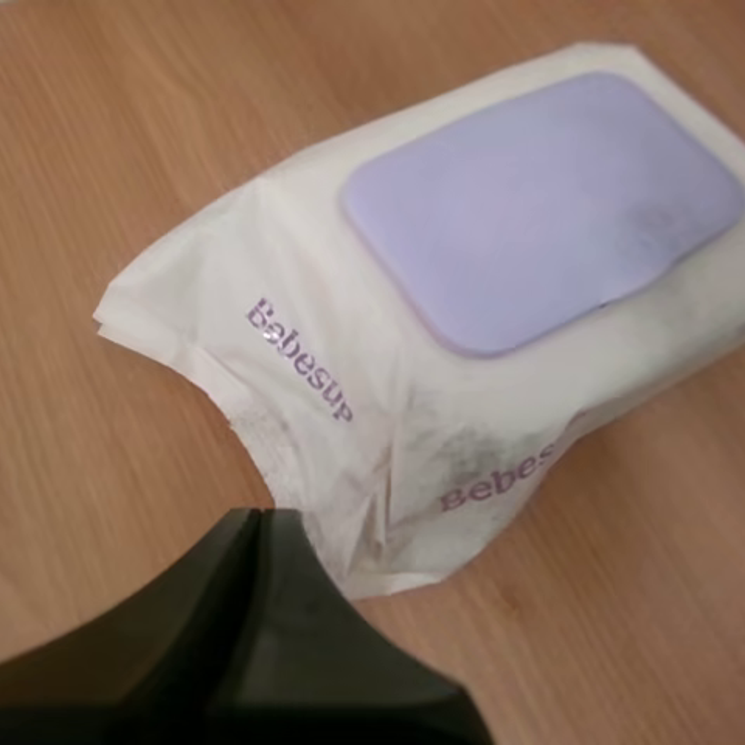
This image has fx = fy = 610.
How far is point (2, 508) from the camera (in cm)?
19.7
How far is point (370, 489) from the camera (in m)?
0.157
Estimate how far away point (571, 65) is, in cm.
19.0
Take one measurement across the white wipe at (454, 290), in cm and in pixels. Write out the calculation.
Physical span ≈ 18.3 cm
Edges: (248, 451), (694, 104)
Apparent span = √((694 - 248)² + (451 - 104)²) = 565 px
